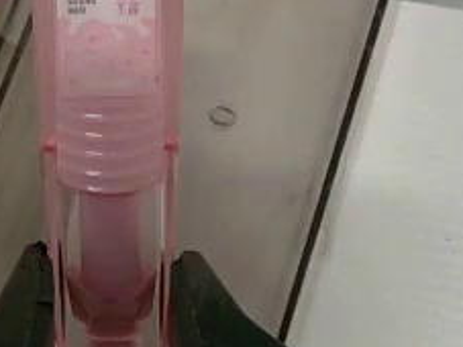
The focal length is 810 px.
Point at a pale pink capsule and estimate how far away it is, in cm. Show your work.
Pixel: (113, 60)
Edge pixels: (43, 142), (176, 142)
Size in pixels = 176 − 43 = 133 px
Physical size ≈ 2.4 cm
Distance from the camera = focal length × physical size ÷ size in pixels = 810 × 2.4 ÷ 133 = 14.6 cm
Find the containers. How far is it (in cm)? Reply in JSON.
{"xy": [292, 39], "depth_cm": 23.5}
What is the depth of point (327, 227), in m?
0.217
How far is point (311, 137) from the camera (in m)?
0.226
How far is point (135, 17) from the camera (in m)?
0.139
